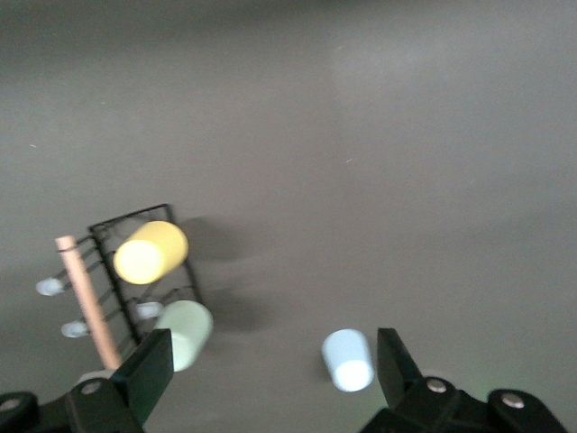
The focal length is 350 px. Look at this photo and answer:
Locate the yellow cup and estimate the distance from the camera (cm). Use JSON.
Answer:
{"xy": [151, 252], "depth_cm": 42.8}

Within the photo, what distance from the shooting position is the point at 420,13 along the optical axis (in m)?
0.522

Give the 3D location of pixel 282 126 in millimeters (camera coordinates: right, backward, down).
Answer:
(-13, -549, -143)

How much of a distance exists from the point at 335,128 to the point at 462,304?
15.58 inches

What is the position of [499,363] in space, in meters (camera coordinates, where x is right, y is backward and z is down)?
(0.406, -0.670, 0.284)

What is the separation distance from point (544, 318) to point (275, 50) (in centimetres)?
68.2

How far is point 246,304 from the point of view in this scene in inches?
24.10

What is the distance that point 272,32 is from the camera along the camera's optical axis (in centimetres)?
51.7

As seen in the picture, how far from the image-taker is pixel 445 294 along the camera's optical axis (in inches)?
24.82

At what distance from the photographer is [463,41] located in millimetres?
534

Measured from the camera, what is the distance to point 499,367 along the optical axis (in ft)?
2.206

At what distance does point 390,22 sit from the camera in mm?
523

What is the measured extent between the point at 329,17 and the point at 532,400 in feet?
1.797

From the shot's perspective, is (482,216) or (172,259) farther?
(482,216)

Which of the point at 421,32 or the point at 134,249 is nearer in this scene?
the point at 134,249

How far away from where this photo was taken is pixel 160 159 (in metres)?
0.549

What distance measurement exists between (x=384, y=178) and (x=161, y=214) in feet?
1.214
